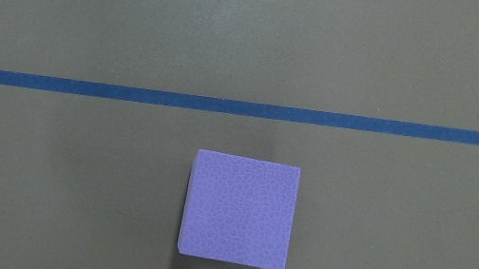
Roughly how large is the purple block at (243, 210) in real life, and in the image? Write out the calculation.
Real size: about 6.1 cm
Edges: (186, 200), (292, 220)
Size in the image = sqrt((292 - 186)^2 + (220 - 200)^2) = 108 px
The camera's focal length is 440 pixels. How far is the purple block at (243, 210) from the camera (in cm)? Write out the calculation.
Depth = focal length * real size / size in the image = 440 * 6.1 / 108 = 24.9 cm
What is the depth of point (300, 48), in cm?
31.9
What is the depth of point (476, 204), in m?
0.32
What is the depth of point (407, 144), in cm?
31.8
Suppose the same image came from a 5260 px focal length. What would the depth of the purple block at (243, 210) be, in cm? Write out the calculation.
Depth = focal length * real size / size in the image = 5260 * 6.1 / 108 = 297.1 cm
